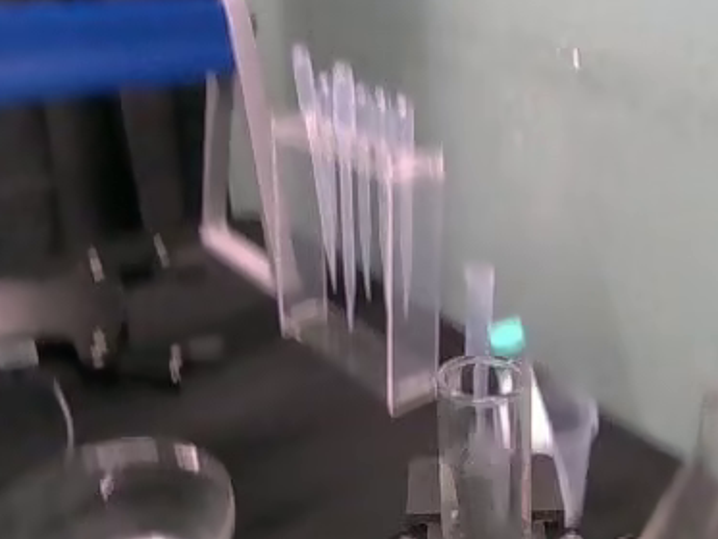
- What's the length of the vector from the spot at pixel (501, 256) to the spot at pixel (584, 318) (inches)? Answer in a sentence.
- The distance separating the spot at pixel (501, 256) and the spot at pixel (584, 318) is roughly 6.0 in.
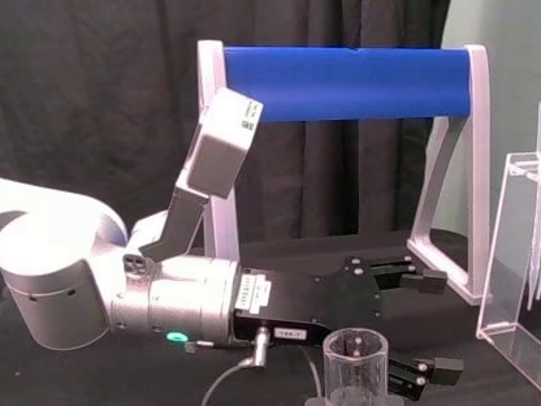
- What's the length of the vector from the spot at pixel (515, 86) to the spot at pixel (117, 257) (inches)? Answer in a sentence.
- The distance separating the spot at pixel (515, 86) and the spot at pixel (117, 257) is roughly 37.4 in.
